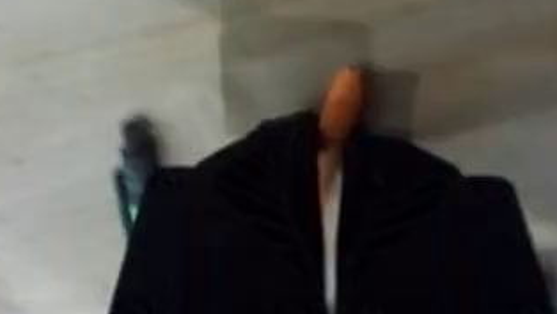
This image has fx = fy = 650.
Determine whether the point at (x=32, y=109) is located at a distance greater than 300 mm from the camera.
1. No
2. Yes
1.
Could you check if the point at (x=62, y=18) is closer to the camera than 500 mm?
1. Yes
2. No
1.
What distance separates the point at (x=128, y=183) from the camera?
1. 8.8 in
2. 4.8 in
1.
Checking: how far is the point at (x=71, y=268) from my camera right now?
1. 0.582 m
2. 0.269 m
2.
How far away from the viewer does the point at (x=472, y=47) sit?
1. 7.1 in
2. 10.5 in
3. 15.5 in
1.
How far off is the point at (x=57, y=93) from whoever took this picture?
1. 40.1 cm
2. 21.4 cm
2.
